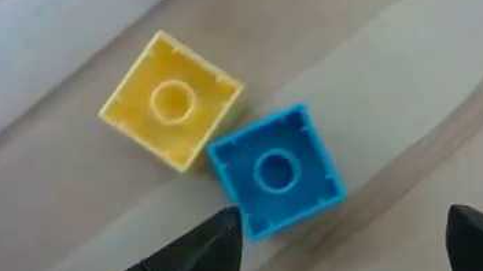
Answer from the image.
Suppose the robot spins its wrist half a turn around the camera's viewing axis. Would the yellow brick @ (169, 100) then appear left or right of the blue brick @ (273, 171)?
=> right
In a frame centered on the yellow brick @ (169, 100) with image x pointing right, is the x coordinate of the blue brick @ (273, 171) negative or positive?
=> positive
